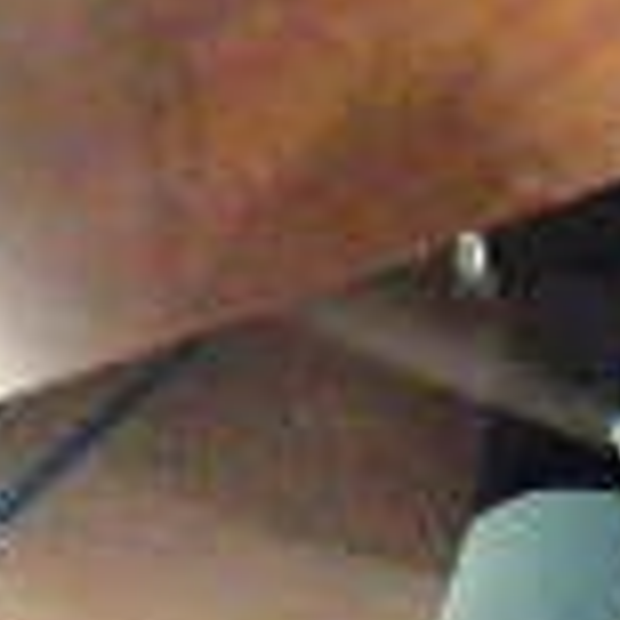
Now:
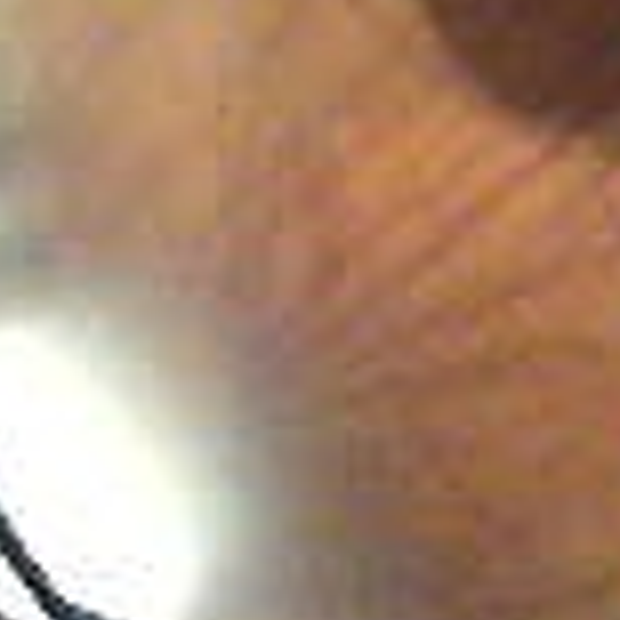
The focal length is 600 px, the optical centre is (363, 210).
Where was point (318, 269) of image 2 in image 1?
out of view
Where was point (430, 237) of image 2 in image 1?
out of view
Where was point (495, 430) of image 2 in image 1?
out of view
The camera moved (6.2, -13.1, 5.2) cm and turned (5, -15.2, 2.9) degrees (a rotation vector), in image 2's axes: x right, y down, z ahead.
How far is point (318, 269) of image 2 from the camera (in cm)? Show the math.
Match in image 1: out of view, so can't triangulate
Depth by eye ≈ 13.2 cm
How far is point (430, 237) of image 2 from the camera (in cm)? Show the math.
Match in image 1: out of view, so can't triangulate
Depth by eye ≈ 11.3 cm
